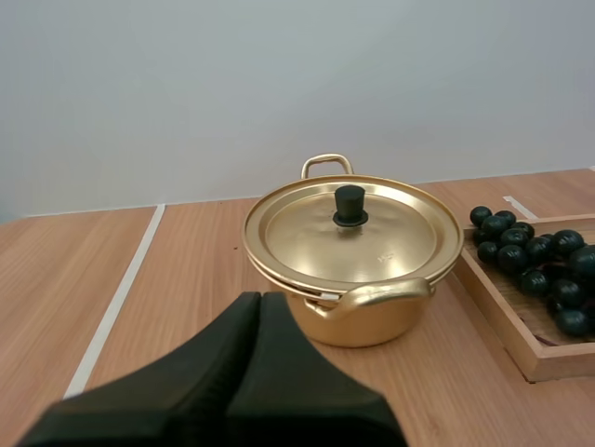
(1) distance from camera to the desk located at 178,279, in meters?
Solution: 0.358 meters
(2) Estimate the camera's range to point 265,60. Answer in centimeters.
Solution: 41.1 centimeters
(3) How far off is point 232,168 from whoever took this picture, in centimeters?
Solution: 47.7 centimeters
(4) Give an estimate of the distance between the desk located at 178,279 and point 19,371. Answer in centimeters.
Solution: 13.7 centimeters
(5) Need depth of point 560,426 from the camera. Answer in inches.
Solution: 8.6 inches
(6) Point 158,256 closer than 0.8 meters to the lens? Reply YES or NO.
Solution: YES
